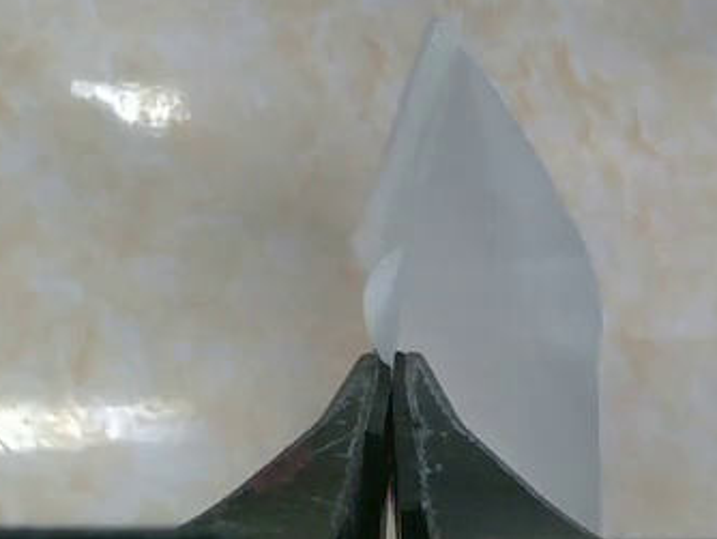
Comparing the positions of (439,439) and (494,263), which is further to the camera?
(494,263)

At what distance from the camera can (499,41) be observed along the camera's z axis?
0.379 metres

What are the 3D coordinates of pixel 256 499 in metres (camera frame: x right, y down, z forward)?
(-0.010, 0.024, 0.088)

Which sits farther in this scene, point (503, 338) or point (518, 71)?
point (518, 71)

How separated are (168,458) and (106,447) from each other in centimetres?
2.1

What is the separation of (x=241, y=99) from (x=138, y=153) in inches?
1.84

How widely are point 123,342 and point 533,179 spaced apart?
0.182m

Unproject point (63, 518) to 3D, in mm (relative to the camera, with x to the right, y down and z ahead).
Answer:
(-97, 82, 283)

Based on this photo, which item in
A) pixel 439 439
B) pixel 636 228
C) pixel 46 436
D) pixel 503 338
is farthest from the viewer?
pixel 636 228

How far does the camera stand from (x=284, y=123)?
342mm

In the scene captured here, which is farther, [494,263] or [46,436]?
[494,263]

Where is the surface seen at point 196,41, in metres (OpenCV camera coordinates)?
(-0.065, -0.092, 0.342)

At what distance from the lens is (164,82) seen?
33.4 cm

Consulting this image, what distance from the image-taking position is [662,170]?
1.255ft

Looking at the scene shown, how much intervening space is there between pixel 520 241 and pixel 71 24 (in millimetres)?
199

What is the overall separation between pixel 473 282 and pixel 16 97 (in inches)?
7.41

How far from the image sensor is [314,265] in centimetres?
32.8

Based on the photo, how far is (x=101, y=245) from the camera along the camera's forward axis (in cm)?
31.0

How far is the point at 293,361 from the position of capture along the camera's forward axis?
31.6 centimetres

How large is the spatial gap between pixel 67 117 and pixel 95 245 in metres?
0.051

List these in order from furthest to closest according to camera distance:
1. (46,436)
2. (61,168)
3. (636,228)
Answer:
(636,228) > (61,168) > (46,436)

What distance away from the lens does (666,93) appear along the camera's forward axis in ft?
1.298

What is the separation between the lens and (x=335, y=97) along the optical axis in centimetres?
35.1
